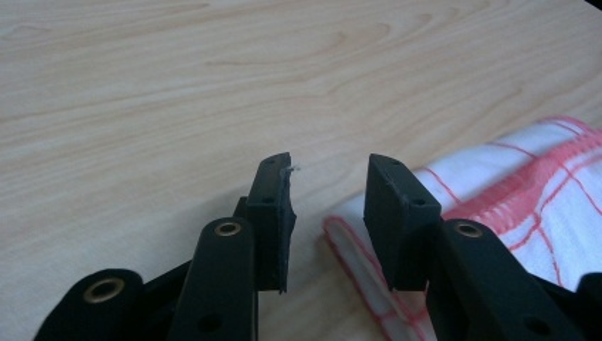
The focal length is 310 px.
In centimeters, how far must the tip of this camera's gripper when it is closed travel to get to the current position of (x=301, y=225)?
2.5

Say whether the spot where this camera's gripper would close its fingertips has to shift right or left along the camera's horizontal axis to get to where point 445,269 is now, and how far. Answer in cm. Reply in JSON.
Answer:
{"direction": "right", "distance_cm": 2.1}

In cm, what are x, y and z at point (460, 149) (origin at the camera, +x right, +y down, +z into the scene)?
(8.9, -1.1, 16.9)

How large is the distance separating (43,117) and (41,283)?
0.08 metres

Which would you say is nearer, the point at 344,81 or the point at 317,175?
the point at 317,175

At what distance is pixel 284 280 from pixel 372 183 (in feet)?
0.13

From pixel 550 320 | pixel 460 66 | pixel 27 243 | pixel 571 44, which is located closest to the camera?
pixel 550 320

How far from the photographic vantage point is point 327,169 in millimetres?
146

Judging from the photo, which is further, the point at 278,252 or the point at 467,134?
the point at 467,134

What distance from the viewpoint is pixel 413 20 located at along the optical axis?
0.791 ft

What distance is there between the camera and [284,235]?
82 mm

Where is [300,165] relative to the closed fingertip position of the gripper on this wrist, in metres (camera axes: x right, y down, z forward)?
(-0.010, -0.009, 0.033)

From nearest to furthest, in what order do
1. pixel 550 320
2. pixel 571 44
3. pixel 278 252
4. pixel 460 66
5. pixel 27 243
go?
pixel 550 320, pixel 278 252, pixel 27 243, pixel 460 66, pixel 571 44

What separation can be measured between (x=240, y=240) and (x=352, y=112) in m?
0.12

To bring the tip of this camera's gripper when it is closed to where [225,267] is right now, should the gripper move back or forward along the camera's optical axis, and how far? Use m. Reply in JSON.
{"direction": "back", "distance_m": 0.053}

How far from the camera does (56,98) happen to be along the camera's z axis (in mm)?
143

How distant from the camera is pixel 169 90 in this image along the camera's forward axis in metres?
0.16

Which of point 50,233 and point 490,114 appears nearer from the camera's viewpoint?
point 50,233

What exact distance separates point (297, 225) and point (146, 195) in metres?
0.06

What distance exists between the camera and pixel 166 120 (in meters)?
0.15

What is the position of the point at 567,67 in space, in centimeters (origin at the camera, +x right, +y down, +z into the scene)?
(21.2, -8.1, 24.2)

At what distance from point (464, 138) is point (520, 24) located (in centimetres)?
17.8

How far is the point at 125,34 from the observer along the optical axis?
0.575 ft

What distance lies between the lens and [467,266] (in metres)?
0.06

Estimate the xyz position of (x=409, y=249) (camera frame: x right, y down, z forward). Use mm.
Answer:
(27, 20, 76)

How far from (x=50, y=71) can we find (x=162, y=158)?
0.08 m

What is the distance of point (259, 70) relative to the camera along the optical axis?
0.583 feet
